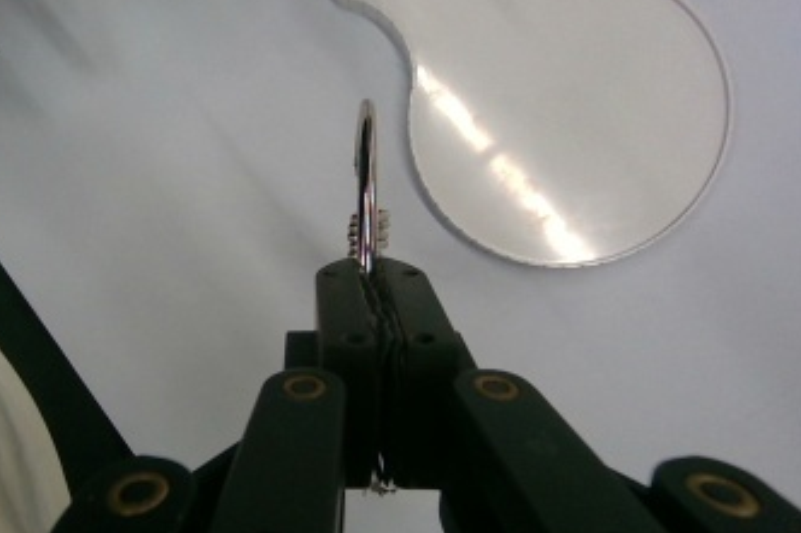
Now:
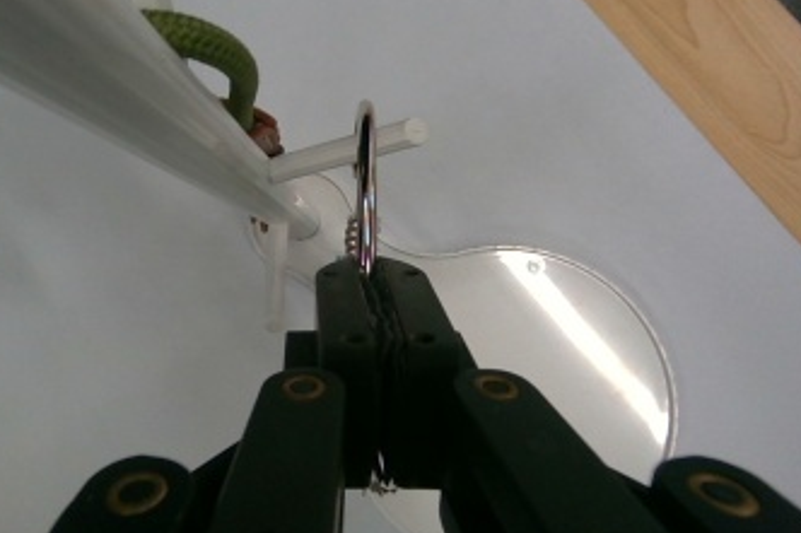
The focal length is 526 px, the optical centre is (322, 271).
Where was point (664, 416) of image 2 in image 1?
[720, 122]
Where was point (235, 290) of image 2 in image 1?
[308, 33]
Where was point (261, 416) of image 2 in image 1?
on the gripper
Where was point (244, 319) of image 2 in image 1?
[317, 60]
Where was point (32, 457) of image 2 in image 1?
[115, 202]
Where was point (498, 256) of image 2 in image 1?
out of view
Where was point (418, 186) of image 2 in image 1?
out of view
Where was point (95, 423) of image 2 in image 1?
[174, 167]
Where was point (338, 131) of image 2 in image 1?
out of view
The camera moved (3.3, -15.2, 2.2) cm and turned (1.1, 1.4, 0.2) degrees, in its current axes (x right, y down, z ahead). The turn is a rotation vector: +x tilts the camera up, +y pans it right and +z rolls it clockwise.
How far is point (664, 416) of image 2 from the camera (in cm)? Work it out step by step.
Same point in image 1: (720, 122)
Lens distortion: small
With the camera's turn undone = (720, 122) rotated by (-1.1, -1.4, -0.2) degrees = (698, 134)
Disparity in y = 134 − 416 = -282 px
Pixels from centre = 134 − 271 = -137 px
Depth = (focal length × move down − pixels from centre × move ahead) / disparity = (526 × (-15.2) − (-137) × 2.2) / (-282) = (-7995.2 − (-301.4)) / (-282) = -7693.8 / (-282) = 27.3 cm
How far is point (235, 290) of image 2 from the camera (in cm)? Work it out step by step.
Same point in image 1: (308, 33)
Lens distortion: small
With the camera's turn undone = (308, 33) rotated by (-1.1, -1.4, -0.2) degrees = (294, 45)
Disparity in y = 45 − 290 = -245 px
Pixels from centre = 45 − 271 = -226 px
Depth = (focal length × move down − pixels from centre × move ahead) / disparity = (526 × (-15.2) − (-226) × 2.2) / (-245) = (-7995.2 − (-497.2)) / (-245) = -7498 / (-245) = 30.6 cm
